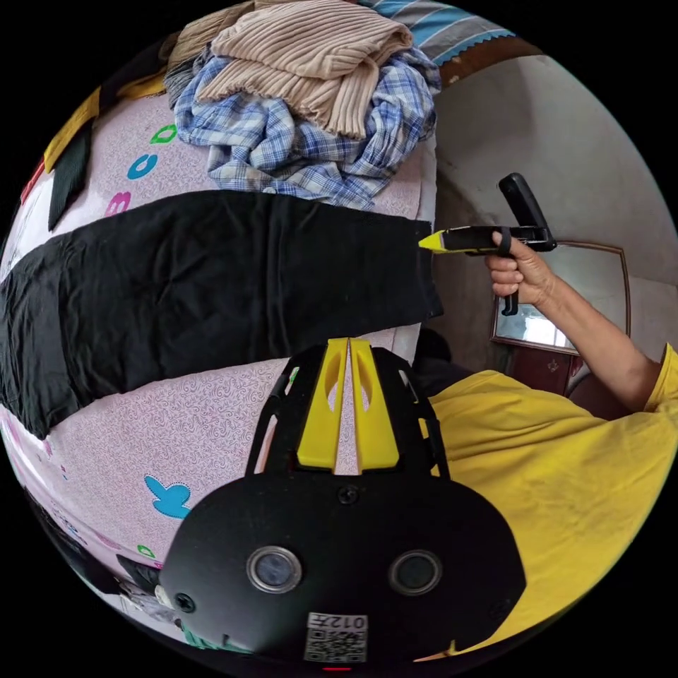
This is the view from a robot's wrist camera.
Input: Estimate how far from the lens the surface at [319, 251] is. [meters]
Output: 0.181m
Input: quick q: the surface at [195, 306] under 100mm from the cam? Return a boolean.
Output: false
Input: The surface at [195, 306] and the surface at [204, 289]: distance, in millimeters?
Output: 17mm
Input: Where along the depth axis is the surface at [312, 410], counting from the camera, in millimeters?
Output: 79mm
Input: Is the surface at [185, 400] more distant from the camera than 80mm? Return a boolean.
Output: true
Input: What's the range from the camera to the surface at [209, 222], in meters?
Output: 0.134m
